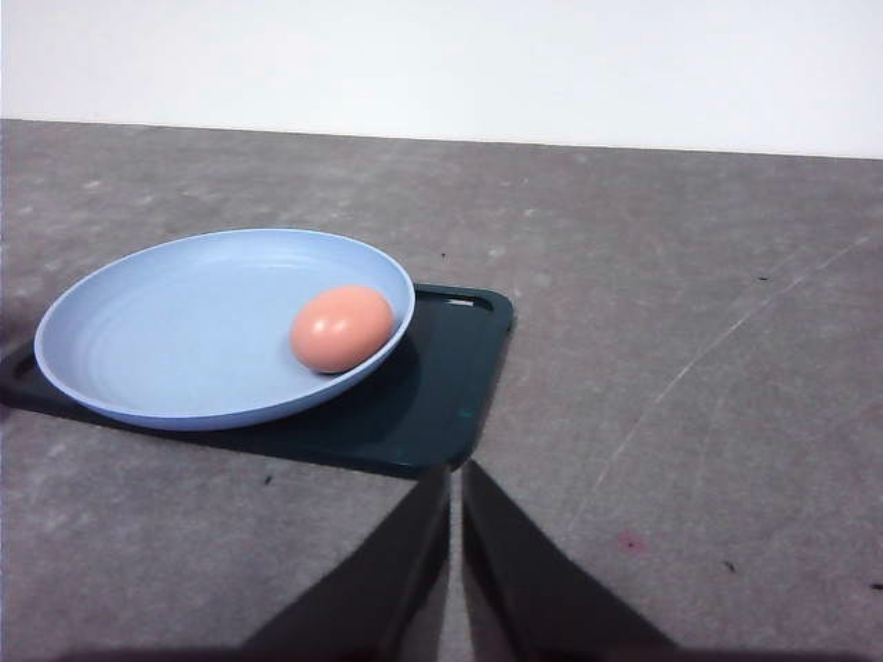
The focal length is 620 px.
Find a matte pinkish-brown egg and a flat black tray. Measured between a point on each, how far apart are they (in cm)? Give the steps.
Matte pinkish-brown egg: pixel (342, 330), depth: about 31.2 cm
Flat black tray: pixel (429, 400), depth: about 32.0 cm
Gap in the image plane: about 5.6 cm
Depth gap = 32.0 - 31.2 = 0.8 cm
Distance = sqrt(gap in the image plane^2 + depth gap^2) = sqrt(5.6^2 + 0.8^2) = 5.7 cm
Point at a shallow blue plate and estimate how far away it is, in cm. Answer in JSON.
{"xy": [166, 338], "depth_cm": 36.0}
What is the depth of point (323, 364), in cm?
31.6
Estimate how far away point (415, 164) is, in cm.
64.6
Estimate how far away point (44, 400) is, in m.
0.320
